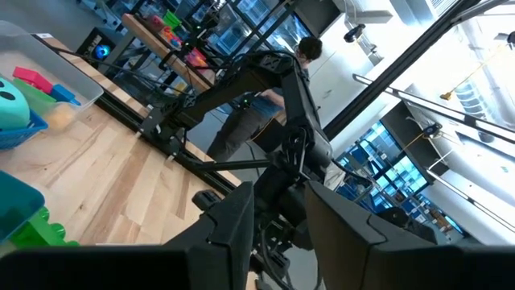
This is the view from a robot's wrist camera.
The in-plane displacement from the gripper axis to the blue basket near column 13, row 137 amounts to 350mm left and 53mm down.
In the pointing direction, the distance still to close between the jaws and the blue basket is 241mm.
